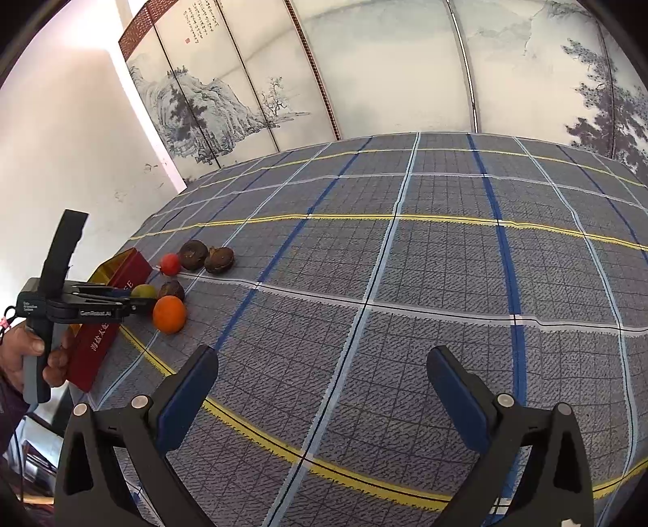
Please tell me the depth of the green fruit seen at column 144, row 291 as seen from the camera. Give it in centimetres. 24.3 centimetres
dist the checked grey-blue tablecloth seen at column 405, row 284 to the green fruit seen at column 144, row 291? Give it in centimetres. 28.3 centimetres
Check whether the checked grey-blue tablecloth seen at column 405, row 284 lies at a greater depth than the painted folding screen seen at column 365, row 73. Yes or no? No
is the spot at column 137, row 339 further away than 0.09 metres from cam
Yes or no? Yes
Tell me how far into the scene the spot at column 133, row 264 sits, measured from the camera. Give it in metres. 0.302 metres
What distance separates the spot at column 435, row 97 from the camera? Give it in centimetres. 56.8 centimetres
